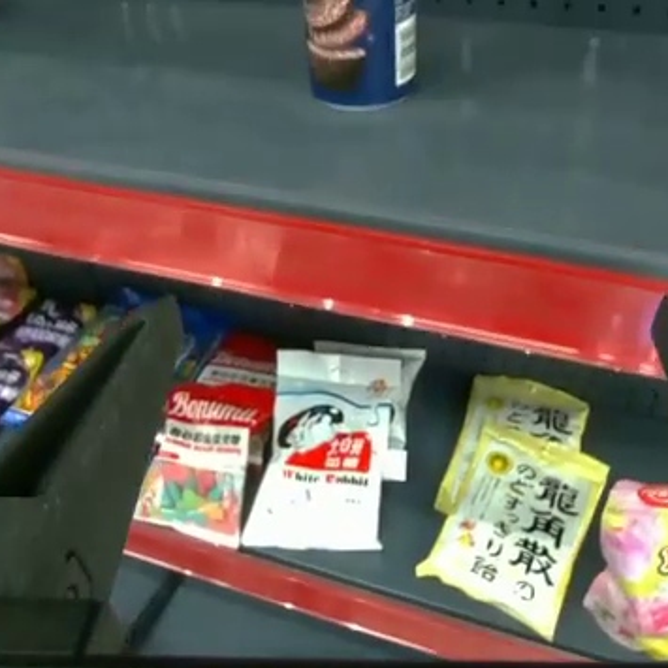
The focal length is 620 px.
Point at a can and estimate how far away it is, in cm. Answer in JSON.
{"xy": [362, 57], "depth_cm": 34.9}
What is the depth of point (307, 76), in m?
0.418
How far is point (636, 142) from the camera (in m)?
0.336
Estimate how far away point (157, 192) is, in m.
0.308
